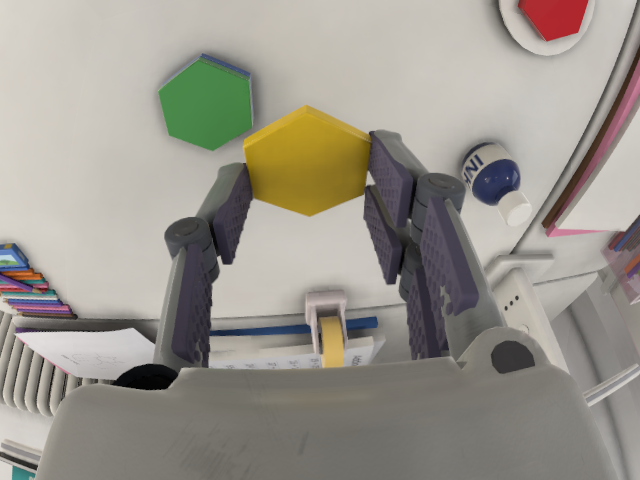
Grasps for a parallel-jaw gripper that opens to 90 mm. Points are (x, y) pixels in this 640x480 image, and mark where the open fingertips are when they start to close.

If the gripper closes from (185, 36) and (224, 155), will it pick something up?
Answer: Yes

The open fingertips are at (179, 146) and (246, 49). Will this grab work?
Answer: Yes

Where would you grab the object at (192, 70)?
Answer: [[146, 80], [270, 122]]

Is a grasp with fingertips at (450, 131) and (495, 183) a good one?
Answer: No

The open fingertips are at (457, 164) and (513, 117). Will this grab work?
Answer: No

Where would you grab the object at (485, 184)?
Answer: [[463, 216], [532, 150]]

